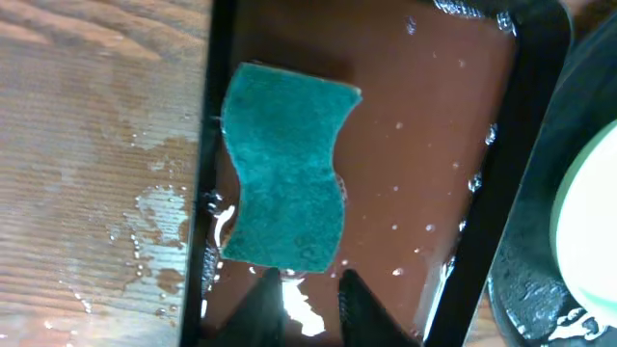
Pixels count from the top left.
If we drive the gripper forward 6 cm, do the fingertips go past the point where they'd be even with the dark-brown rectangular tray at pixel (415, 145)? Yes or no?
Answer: No
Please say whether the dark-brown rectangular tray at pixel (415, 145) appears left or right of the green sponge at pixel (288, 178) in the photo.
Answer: Right
